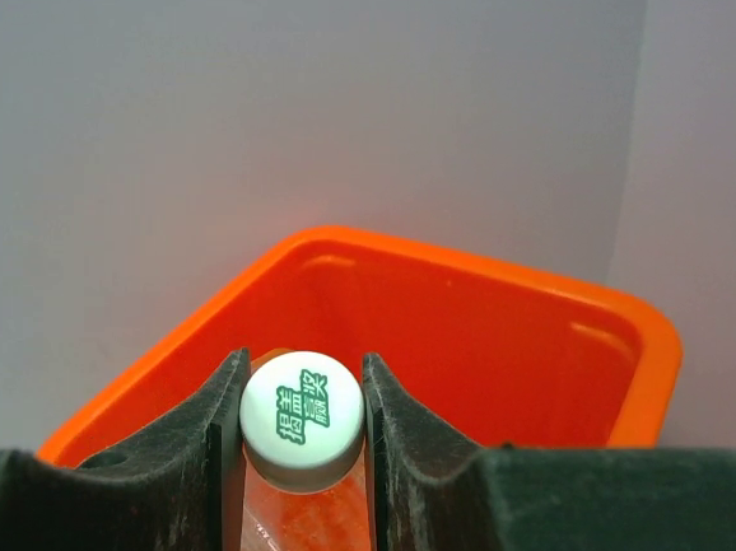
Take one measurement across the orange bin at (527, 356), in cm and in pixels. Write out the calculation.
True size: about 33.3 cm
Edge pixels: (153, 348), (674, 330)
Apparent size = sqrt((674 - 153)^2 + (348 - 330)^2) = 521 px
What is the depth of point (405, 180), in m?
0.445
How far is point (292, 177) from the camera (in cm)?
41.5
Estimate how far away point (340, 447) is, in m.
0.111
